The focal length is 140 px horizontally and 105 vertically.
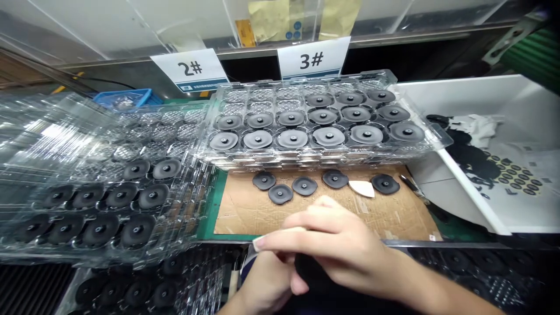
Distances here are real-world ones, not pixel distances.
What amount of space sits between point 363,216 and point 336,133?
0.878ft

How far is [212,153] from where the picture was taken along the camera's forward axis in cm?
32.2

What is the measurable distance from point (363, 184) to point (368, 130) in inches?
7.19

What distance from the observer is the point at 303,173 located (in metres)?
0.388

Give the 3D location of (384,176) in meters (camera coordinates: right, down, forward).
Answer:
(0.280, 0.066, 0.354)

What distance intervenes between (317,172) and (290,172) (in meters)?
0.077

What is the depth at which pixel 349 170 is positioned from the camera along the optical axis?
382 millimetres

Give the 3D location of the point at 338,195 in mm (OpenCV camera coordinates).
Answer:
(157, 129, 348)

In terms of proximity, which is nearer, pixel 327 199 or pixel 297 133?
pixel 327 199

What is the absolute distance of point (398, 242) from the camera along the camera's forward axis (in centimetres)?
29.4

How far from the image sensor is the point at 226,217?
340 mm

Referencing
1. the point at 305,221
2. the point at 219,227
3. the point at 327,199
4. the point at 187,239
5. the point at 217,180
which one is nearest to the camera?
the point at 305,221

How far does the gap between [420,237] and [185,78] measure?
92.2cm

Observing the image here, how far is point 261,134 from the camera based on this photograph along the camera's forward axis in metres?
0.300

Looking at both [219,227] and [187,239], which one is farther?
[219,227]

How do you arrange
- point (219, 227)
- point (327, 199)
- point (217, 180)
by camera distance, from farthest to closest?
point (217, 180)
point (219, 227)
point (327, 199)

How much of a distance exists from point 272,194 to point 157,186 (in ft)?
0.825

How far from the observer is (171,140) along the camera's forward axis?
1.186 ft

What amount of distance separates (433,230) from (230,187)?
1.625ft

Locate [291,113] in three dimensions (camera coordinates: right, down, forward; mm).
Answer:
(32, -140, 324)

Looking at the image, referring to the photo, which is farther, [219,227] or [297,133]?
[219,227]

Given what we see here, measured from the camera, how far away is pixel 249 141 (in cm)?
29.1

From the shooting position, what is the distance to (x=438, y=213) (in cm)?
30.7
